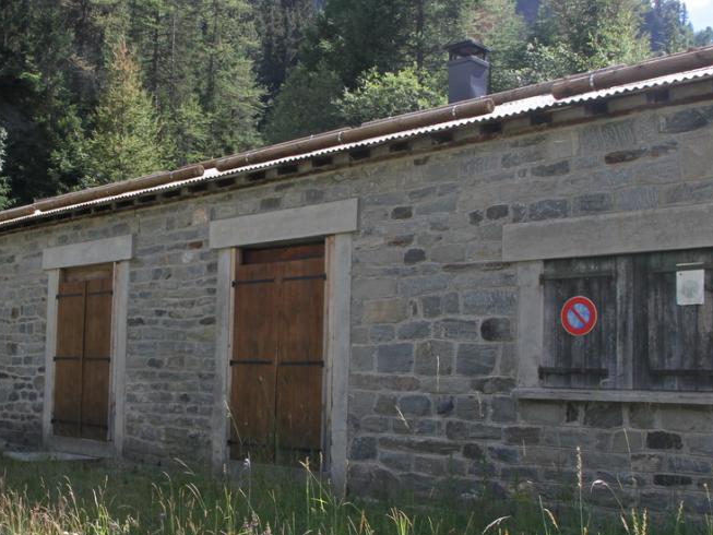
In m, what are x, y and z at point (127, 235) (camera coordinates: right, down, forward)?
(-2.41, -0.34, 9.87)

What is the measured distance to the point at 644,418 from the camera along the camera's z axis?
574 cm

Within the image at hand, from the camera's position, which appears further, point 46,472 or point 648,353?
point 46,472

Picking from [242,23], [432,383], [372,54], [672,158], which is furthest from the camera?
[242,23]

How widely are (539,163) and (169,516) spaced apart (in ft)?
11.4

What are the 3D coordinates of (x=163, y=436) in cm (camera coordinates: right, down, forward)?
(-187, 162, 920)

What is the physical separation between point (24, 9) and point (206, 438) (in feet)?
104

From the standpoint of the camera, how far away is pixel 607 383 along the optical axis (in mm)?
5949

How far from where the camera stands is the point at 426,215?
6988 millimetres

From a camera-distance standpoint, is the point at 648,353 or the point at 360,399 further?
the point at 360,399

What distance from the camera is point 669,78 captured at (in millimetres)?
5587

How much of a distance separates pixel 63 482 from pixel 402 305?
3.42 m

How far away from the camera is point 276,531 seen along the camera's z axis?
19.0 ft

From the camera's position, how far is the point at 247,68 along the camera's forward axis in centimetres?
4081

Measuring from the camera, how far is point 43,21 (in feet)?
118

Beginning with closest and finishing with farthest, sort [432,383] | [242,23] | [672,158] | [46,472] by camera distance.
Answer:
[672,158] < [432,383] < [46,472] < [242,23]

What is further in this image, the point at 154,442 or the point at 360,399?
the point at 154,442

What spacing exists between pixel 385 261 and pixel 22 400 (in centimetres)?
615

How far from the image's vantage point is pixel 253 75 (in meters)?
43.7

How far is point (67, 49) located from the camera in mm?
35334

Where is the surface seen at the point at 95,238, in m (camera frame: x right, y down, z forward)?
(-2.87, -0.32, 10.31)

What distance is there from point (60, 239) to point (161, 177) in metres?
1.70

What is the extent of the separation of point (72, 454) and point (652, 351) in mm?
6757
